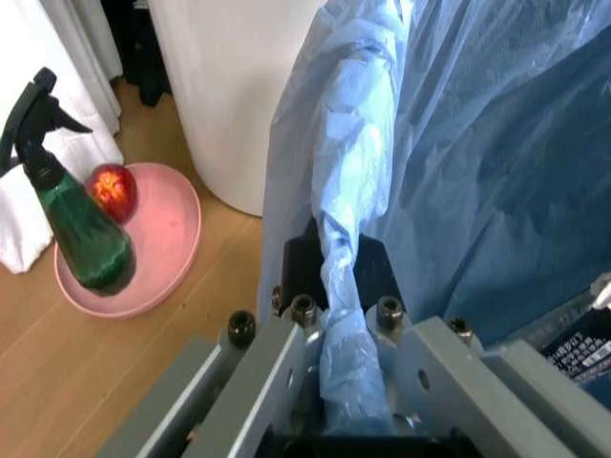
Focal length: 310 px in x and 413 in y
**Question:** Depth reading at pixel (41, 114)? No need to be exact. Use a full sentence.
**Answer:** From the lens, pixel (41, 114) is about 31 cm away.

**Question:** the depth at pixel (216, 169)? No need to be exact. Use a full sentence.
**Answer:** In this image, the depth of pixel (216, 169) is roughly 49 cm.

**Question:** Distance from pixel (41, 114) to pixel (599, 169)? No need to be exact. Use a full sentence.
**Answer:** The distance of pixel (599, 169) from pixel (41, 114) is about 46 cm.

**Question:** Quick one: depth of pixel (599, 169)? No need to be exact. Use a full sentence.
**Answer:** The range from the camera to pixel (599, 169) is 18 cm.

**Question:** Does pixel (546, 299) sit beyond the 15 cm mark from the camera?
**Answer:** Yes.

**Question:** Camera distance of pixel (513, 70)? No need to be exact. Use a full sentence.
**Answer:** From where the picture was taken, pixel (513, 70) is about 18 cm away.

**Question:** How far into the scene is pixel (559, 187), counting from the camera? No need to be exact. Use a full sentence.
**Answer:** The depth of pixel (559, 187) is 20 cm.

**Question:** depth of pixel (526, 223)
No need to be exact. Use a full sentence.
**Answer:** By my estimate, pixel (526, 223) is 21 cm from the camera.

